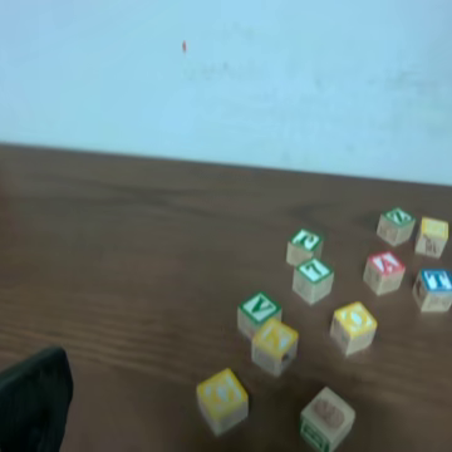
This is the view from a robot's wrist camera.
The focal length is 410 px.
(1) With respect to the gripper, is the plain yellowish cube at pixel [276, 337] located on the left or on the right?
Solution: right
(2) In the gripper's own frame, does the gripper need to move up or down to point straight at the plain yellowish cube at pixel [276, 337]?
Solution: down
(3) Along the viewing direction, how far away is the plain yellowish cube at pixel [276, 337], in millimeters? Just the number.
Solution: 349
